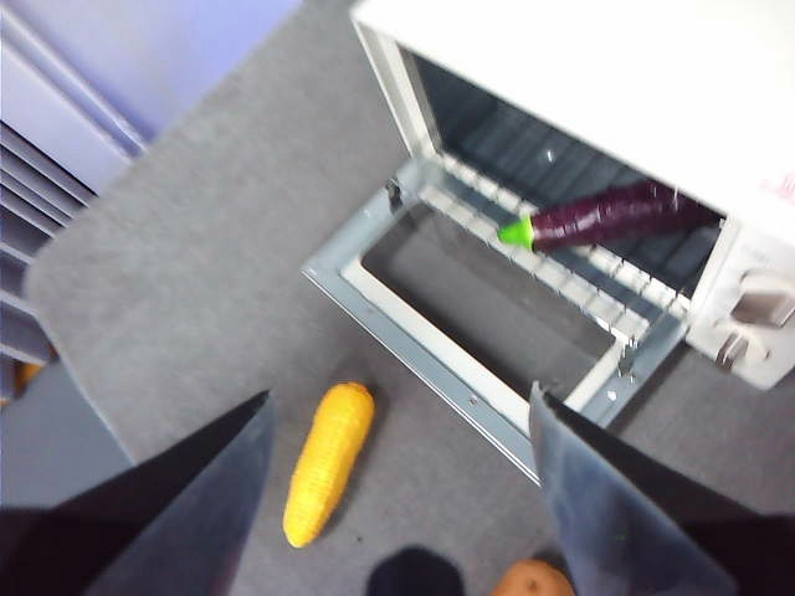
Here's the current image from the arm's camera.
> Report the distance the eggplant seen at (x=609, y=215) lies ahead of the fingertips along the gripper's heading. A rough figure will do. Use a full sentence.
Measured along the approach axis, the fingertips are short of the eggplant seen at (x=609, y=215) by 0.26 meters.
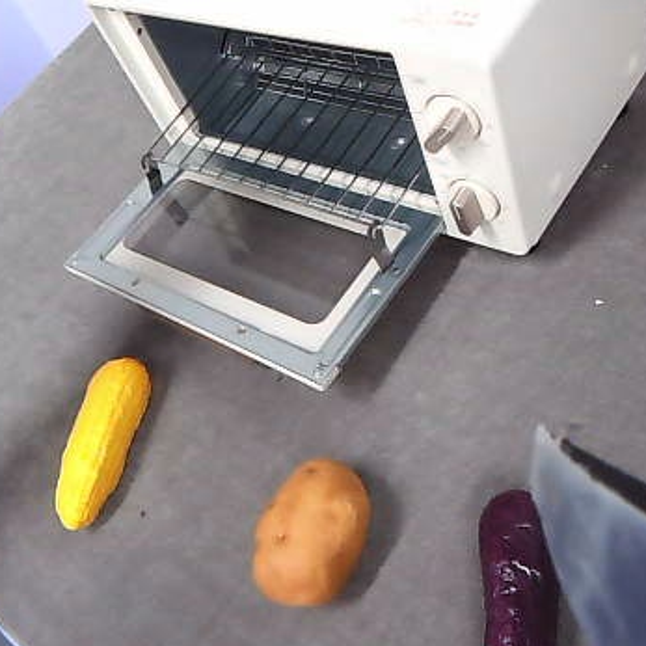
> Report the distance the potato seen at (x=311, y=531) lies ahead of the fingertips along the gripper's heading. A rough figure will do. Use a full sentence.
Measured along the approach axis, the fingertips are short of the potato seen at (x=311, y=531) by 0.29 meters.
